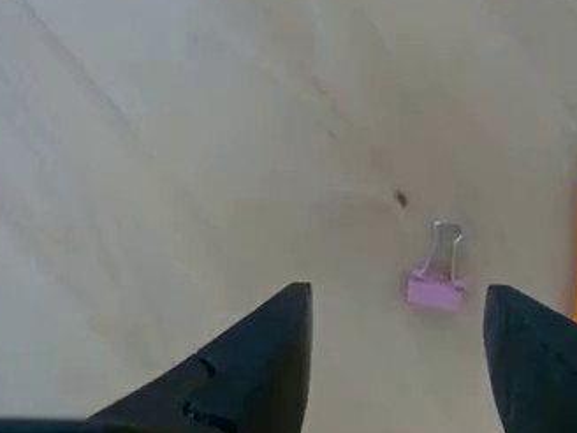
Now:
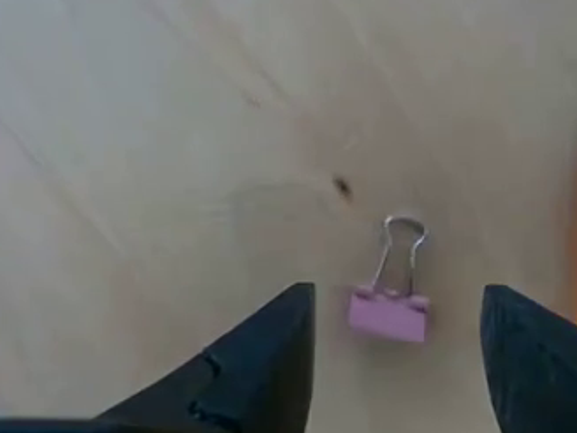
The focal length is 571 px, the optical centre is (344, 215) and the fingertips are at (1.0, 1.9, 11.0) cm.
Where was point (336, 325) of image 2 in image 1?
[398, 300]
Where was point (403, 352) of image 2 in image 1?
[448, 319]
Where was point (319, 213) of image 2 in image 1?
[381, 217]
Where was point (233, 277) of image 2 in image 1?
[317, 264]
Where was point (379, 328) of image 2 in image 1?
[429, 302]
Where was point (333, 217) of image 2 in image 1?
[393, 220]
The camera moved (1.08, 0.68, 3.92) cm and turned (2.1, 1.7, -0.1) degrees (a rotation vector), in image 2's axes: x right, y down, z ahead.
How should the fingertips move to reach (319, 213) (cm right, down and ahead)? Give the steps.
Match in image 1: (381, 217)
Lens distortion: small
Corrected for the turn = (381, 217) rotated by (-2.1, -1.7, 0.1) degrees = (364, 238)
Disparity in x = 364 − 319 = 45 px
Pixels from centre = 364 − 344 = 20 px
Depth = (focal length × move right − pixels from centre × move ahead) ÷ disparity = (571 × 1.08 − 20 × 3.92) ÷ 45 = (616.68 − 78.4) ÷ 45 = 538.28 ÷ 45 = 12.0 cm
Right of the camera = (x − centre x) × depth ÷ focal length = (319 − 344) × 12.0 ÷ 571 = -0.5 cm
Down from the camera = (y − centre y) × depth ÷ focal length = (213 − 215) × 12.0 ÷ 571 = 0.0 cm
Offset = (right, down, depth) − fingertips = (-0.5, 0.0, 12.0) − (1.0, 1.9, 11.0) = (-1.5, -1.9, 1.0) cm
Between the fingers? no
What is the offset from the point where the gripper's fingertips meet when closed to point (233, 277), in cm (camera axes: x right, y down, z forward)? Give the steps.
Match in image 1: (317, 264)
Lens distortion: small
Corrected for the turn = (317, 264) rotated by (-2.1, -1.7, 0.1) degrees = (300, 285)
Disparity in x = 300 − 233 = 67 px
Pixels from centre = 300 − 344 = -44 px
Depth = (focal length × move right − pixels from centre × move ahead) ÷ disparity = (571 × 1.08 − (-44) × 3.92) ÷ 67 = (616.68 − (-172.48)) ÷ 67 = 789.16 ÷ 67 = 11.8 cm
Right of the camera = (x − centre x) × depth ÷ focal length = (233 − 344) × 11.8 ÷ 571 = -2.3 cm
Down from the camera = (y − centre y) × depth ÷ focal length = (277 − 215) × 11.8 ÷ 571 = 1.3 cm
Offset = (right, down, depth) − fingertips = (-2.3, 1.3, 11.8) − (1.0, 1.9, 11.0) = (-3.3, -0.6, 0.8) cm
Between the fingers? maybe
